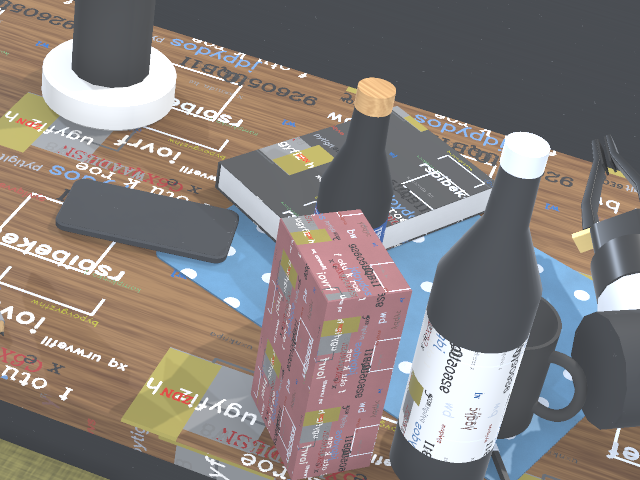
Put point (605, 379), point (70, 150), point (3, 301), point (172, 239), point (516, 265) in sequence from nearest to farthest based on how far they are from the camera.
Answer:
point (516, 265)
point (605, 379)
point (3, 301)
point (172, 239)
point (70, 150)

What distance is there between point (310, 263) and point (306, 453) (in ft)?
0.51

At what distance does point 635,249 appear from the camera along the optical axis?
119.2 cm

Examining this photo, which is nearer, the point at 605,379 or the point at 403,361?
the point at 605,379

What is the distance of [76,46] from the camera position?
1.42 metres

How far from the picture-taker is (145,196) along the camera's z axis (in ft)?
4.39

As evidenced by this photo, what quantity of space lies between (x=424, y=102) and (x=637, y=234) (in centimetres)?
57.0

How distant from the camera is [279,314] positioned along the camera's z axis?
3.547 feet

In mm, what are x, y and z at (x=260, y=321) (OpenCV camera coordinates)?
(-51, 69, 1235)

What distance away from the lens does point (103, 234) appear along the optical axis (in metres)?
1.29

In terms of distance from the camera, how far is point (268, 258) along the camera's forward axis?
1305 millimetres

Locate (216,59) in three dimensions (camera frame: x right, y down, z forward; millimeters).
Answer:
(-112, -195, 1569)

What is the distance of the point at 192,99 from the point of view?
1498 mm

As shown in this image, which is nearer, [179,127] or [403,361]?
[403,361]

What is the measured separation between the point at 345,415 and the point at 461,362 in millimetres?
105

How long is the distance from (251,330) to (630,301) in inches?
12.39

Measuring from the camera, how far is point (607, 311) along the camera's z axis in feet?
3.71
